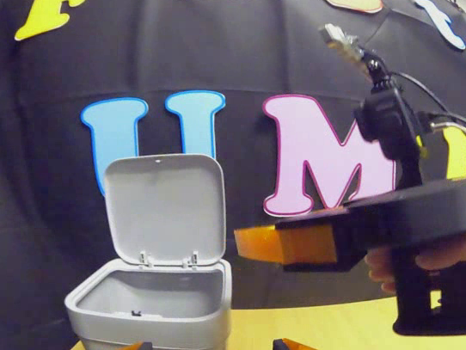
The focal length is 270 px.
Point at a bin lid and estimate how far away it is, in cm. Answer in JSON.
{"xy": [165, 188], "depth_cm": 42.1}
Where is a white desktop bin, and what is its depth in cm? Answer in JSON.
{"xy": [154, 298], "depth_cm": 48.5}
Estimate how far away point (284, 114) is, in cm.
56.5
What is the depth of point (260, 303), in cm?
73.0
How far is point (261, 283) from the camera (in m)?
0.709
